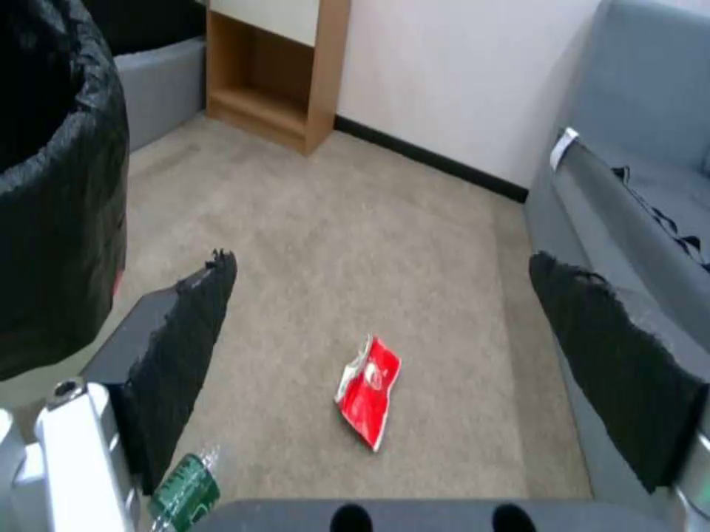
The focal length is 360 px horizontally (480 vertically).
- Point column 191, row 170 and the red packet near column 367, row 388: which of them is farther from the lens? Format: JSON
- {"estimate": "point column 191, row 170"}
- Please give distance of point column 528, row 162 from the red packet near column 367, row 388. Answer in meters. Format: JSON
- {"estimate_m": 1.138}
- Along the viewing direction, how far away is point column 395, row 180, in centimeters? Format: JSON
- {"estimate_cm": 130.3}
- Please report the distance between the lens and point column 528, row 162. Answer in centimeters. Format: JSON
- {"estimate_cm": 139.9}
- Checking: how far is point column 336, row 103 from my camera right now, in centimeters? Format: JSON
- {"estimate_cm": 148.2}
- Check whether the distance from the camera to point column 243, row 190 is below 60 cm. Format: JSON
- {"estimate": false}
